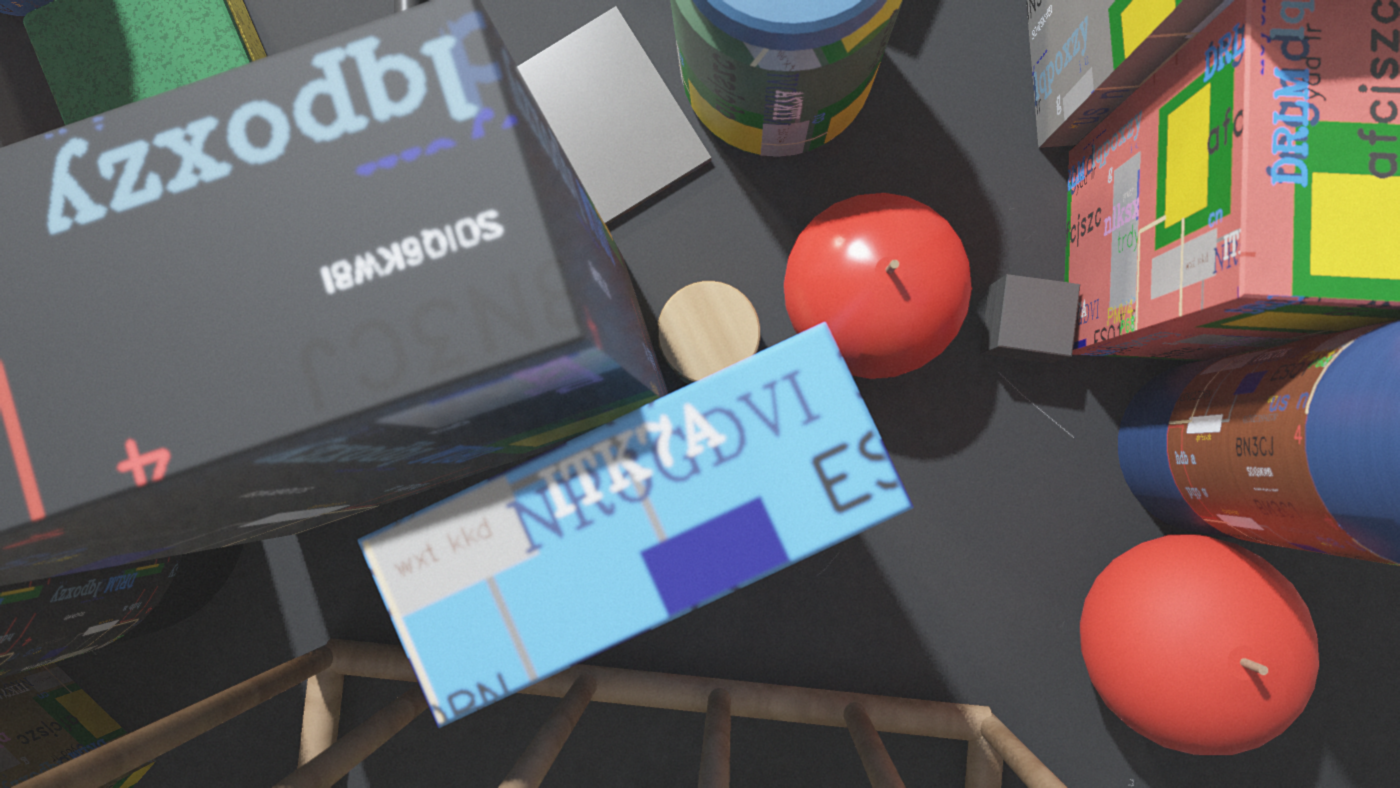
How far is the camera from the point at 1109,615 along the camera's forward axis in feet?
0.997

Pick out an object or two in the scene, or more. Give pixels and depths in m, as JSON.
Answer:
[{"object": "box", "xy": [634, 524], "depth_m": 0.167}, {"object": "tile", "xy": [613, 115], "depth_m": 0.359}]

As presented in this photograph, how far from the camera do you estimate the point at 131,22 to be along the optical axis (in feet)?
1.131

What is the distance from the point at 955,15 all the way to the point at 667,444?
0.262m

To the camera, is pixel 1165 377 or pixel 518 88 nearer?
pixel 518 88

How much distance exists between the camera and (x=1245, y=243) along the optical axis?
0.745 ft

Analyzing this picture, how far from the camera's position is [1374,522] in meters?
0.218

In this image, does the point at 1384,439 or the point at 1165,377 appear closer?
the point at 1384,439

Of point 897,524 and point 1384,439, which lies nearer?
point 1384,439

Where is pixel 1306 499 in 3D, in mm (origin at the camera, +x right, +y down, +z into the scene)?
(147, 26, 239)

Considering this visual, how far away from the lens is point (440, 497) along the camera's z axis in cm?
35.6

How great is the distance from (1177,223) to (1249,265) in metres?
0.039

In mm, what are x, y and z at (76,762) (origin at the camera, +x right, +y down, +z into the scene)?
(-134, 79, 212)

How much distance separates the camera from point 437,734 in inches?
13.81

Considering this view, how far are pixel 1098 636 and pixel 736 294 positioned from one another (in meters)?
0.157

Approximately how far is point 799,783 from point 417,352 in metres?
0.254

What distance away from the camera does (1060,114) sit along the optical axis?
331 millimetres

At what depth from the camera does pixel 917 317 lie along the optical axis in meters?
0.302
